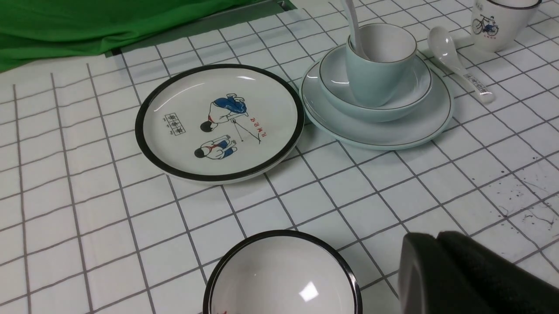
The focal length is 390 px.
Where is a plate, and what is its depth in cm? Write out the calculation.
Pixel: (220, 119)
Edge pixels: (135, 124), (303, 124)
Size in pixels = 303 − 135 = 168 px
True size ≈ 18.7 cm
Distance = focal length × true size ÷ size in pixels = 390 × 18.7 ÷ 168 = 43.4 cm
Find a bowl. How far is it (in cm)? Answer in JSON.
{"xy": [282, 275], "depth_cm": 32.7}
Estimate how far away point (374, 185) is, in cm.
41.3
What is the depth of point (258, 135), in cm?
45.1
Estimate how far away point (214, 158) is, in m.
0.43
